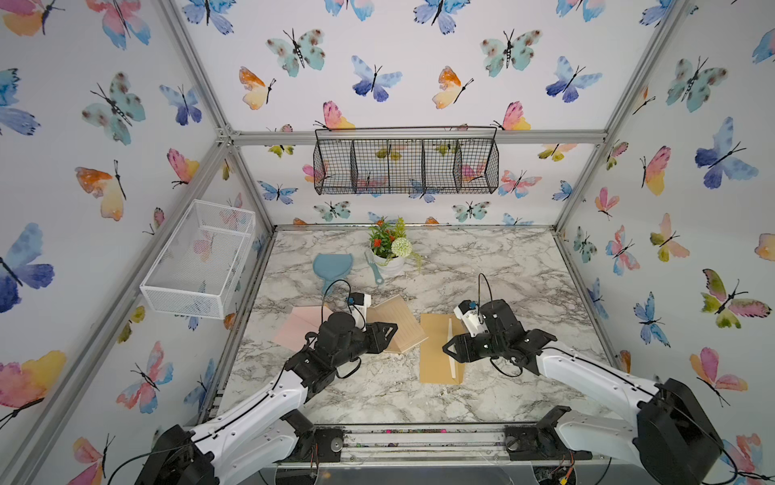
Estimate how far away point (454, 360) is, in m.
0.89
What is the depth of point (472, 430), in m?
0.79
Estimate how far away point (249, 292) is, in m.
1.10
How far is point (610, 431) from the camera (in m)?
0.53
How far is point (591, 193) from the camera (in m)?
1.07
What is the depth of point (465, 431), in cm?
78.5
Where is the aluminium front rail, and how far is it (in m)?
(476, 443), 0.767 m
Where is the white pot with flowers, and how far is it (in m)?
(389, 245), 0.973 m
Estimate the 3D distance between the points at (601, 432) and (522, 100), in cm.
85.5
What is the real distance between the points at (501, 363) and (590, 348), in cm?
28.2
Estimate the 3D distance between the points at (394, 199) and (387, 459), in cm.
84.3
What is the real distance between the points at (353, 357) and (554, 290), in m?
0.74
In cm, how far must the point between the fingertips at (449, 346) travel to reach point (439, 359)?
8.7
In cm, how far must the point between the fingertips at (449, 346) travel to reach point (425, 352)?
10.6
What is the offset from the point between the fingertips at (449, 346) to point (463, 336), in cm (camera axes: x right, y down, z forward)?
1.9, -5.2, -9.4
